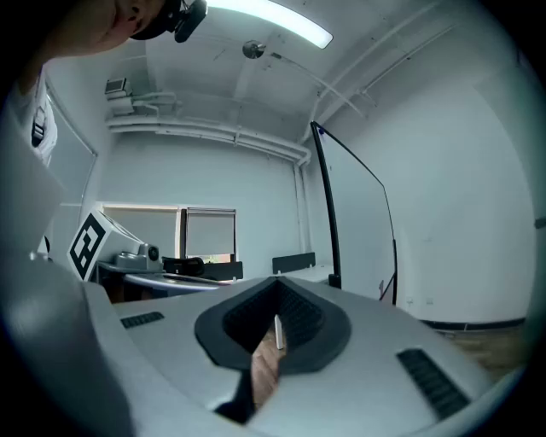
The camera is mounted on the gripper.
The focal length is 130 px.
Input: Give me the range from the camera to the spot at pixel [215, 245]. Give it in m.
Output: 1.89 m
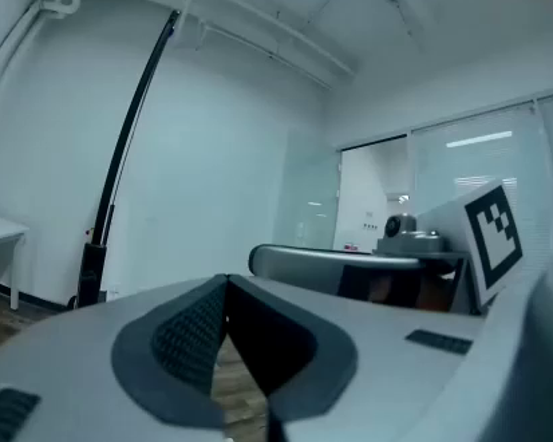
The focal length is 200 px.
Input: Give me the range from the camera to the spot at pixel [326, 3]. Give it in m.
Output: 1.54 m
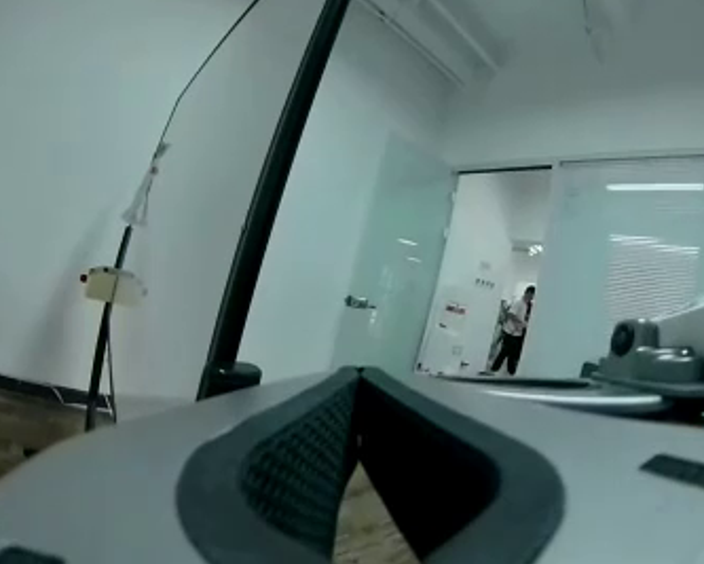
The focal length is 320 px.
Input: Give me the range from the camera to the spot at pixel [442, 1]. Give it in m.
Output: 1.99 m
